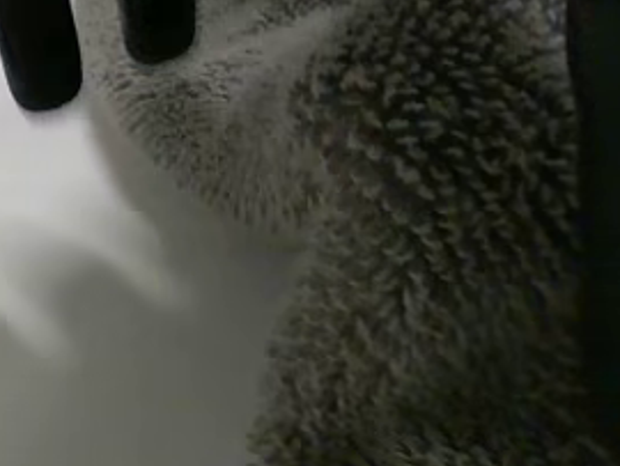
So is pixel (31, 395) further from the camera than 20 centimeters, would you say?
yes
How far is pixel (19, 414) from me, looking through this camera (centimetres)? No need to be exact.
32 centimeters
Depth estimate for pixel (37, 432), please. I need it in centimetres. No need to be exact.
31 centimeters
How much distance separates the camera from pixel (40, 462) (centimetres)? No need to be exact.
30 centimeters
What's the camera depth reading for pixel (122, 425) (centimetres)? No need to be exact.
31 centimeters
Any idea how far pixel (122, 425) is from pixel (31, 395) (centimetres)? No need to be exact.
4 centimeters
